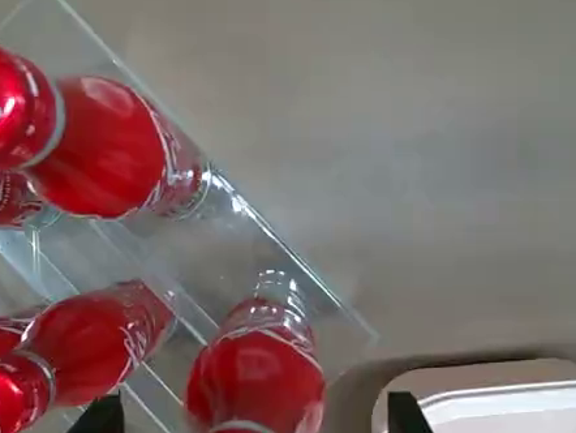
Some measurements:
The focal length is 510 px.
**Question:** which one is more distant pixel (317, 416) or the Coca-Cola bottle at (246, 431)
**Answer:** The farther one is pixel (317, 416).

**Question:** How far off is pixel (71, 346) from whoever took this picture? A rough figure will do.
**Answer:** Pixel (71, 346) sits about 21 centimetres away.

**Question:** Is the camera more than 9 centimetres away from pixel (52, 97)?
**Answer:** Yes

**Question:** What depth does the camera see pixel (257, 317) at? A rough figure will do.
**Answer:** Looks like 22 centimetres.

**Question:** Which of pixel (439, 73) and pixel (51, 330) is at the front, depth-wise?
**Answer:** Pixel (51, 330) is nearer.

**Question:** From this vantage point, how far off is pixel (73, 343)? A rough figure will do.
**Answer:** About 21 centimetres.

